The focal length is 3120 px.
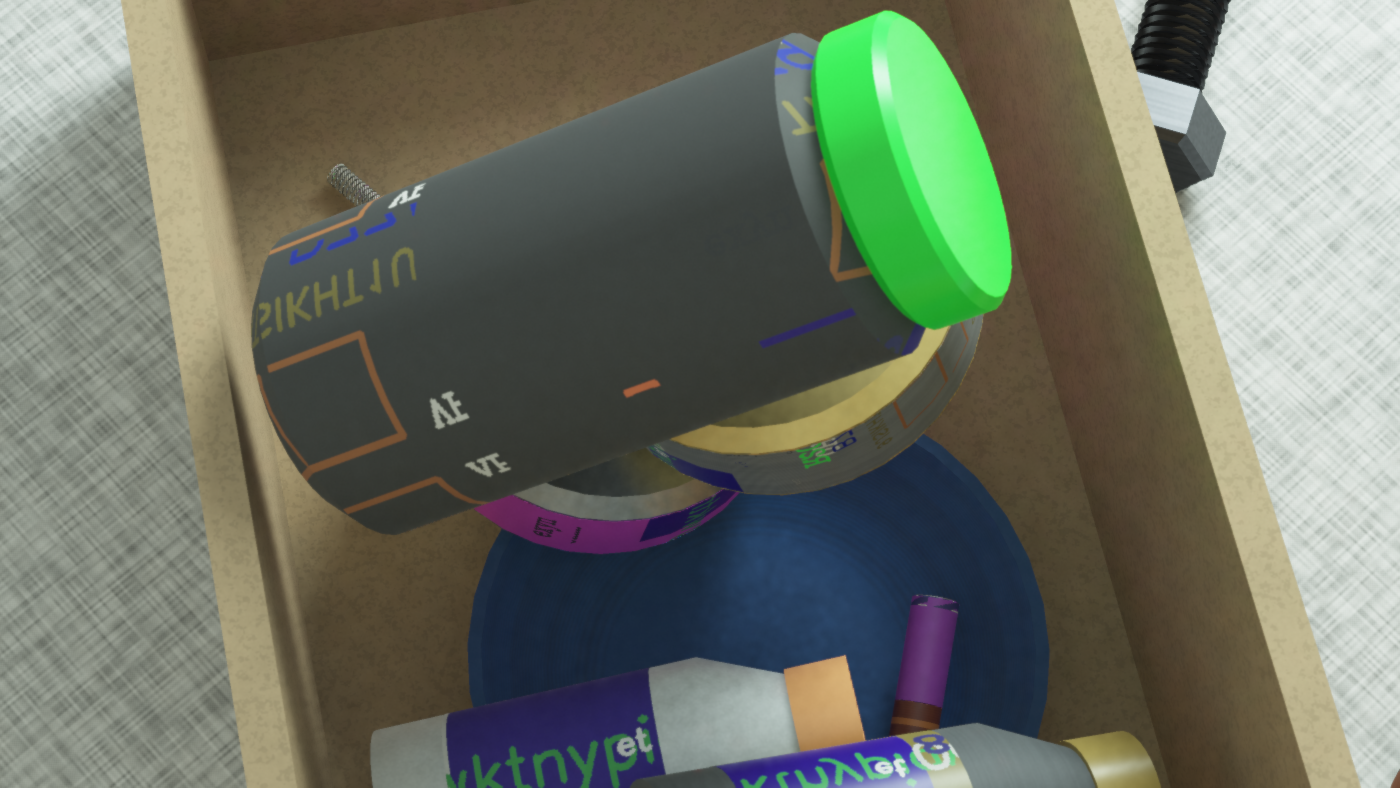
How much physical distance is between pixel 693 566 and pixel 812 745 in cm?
9.2

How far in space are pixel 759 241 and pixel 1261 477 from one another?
0.116 metres

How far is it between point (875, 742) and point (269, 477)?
15.5cm

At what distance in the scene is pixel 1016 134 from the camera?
2.373ft

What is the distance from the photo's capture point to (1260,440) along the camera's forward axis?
2.405 feet

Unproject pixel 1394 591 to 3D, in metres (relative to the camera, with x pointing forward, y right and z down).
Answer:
(0.717, 0.159, 0.045)

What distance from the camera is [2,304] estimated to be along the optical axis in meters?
0.748

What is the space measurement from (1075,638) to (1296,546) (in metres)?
0.058

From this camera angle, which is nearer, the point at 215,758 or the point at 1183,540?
the point at 1183,540

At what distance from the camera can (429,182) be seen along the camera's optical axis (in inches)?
23.44

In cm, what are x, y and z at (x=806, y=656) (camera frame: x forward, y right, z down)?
(70.4, 2.4, 5.9)

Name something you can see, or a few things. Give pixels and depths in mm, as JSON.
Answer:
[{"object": "jar", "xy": [631, 276], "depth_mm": 561}]

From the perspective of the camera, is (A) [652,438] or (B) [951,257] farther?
(A) [652,438]

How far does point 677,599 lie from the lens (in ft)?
2.327

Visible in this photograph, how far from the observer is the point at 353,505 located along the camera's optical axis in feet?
1.957

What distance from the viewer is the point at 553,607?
2.303 ft

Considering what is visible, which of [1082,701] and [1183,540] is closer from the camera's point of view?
[1183,540]

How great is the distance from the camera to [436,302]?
57.5cm
